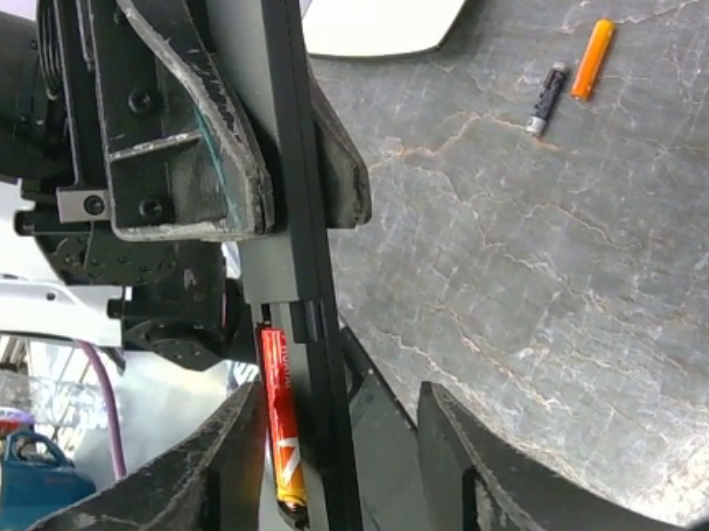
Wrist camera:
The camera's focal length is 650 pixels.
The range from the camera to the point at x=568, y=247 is 35.2 centimetres.
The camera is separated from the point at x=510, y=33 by 42.6 centimetres.
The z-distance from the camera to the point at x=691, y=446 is 27.6 centimetres.
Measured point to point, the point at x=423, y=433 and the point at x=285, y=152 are 6.4 centimetres apart.
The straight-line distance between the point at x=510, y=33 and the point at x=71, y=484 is 67.0 centimetres.
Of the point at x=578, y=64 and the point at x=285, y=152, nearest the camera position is the point at x=285, y=152.
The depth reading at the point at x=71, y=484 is 73.4 centimetres.
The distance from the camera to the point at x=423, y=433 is 13.0 centimetres.
